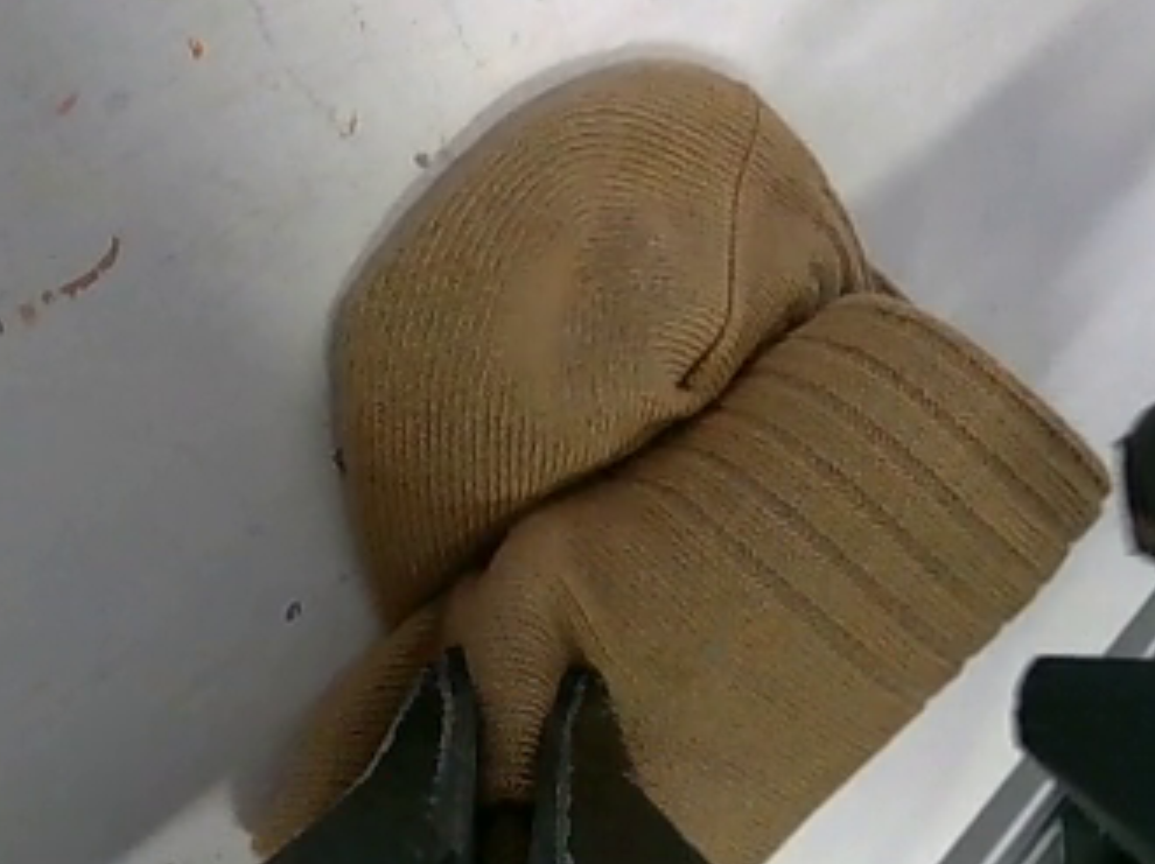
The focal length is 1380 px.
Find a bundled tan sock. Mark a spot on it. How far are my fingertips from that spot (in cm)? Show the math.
Where the fingertips would meet: pixel (528, 700), depth ≈ 14.9 cm
Bundled tan sock: pixel (694, 466), depth ≈ 14.8 cm
Forward = object depth - fingertip depth = 14.8 - 14.9 = -0.1 cm
Right of the fingertips ≈ 1.8 cm
Down from the fingertips ≈ -2.5 cm
Total distance = √(forward² + right² + down²) = √((-0.1)² + 1.8² + (-2.5)²) = 3.1 cm
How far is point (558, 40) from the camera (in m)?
0.14
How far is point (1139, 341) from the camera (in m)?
0.28
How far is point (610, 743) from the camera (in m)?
0.12
